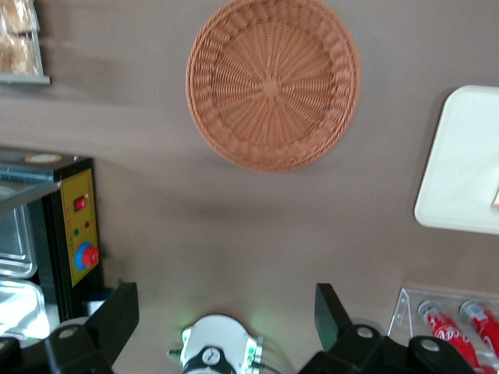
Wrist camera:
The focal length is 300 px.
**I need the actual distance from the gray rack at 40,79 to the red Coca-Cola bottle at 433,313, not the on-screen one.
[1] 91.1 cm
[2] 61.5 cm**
[1] 91.1 cm

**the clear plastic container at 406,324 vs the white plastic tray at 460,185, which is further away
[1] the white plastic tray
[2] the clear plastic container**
[2] the clear plastic container

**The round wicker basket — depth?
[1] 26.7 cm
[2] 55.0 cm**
[2] 55.0 cm

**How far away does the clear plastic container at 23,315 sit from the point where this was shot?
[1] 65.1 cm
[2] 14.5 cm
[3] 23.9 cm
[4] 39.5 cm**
[1] 65.1 cm

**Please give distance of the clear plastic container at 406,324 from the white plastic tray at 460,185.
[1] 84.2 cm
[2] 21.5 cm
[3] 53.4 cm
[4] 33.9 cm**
[4] 33.9 cm

